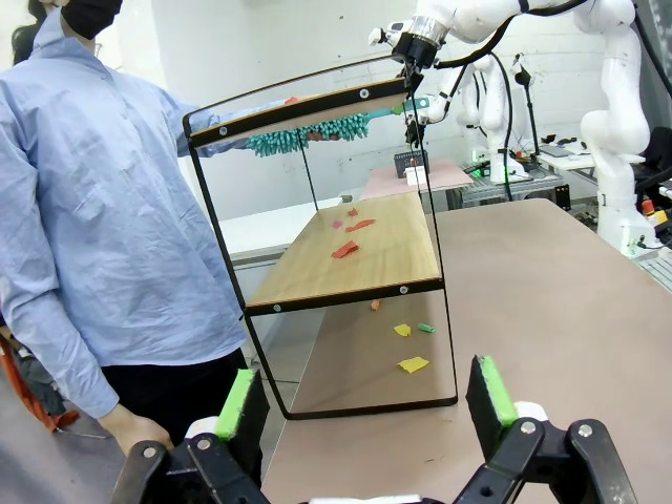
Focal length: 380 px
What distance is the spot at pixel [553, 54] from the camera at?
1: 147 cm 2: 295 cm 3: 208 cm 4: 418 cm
2

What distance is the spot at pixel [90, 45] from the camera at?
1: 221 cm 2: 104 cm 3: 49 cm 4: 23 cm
3

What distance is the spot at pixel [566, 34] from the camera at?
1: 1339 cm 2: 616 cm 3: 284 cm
3

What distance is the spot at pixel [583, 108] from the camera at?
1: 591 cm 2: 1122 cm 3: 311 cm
3

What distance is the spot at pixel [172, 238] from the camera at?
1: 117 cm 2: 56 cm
2

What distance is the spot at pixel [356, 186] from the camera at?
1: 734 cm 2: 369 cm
2

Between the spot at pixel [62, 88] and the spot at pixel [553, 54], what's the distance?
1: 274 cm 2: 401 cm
2

